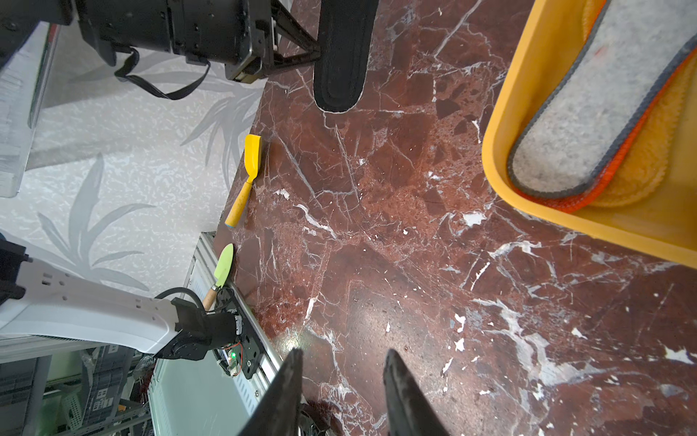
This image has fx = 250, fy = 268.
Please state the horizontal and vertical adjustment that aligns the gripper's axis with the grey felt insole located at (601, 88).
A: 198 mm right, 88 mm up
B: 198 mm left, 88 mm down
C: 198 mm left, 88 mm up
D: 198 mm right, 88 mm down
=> A
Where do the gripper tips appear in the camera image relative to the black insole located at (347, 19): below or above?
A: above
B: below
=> B
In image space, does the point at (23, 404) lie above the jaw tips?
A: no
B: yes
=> A
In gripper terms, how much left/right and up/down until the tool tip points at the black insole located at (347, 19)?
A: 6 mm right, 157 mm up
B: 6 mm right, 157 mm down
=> A
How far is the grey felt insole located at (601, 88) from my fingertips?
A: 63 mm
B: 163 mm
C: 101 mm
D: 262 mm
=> D
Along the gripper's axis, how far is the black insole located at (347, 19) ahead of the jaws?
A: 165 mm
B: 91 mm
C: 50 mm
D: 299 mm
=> D
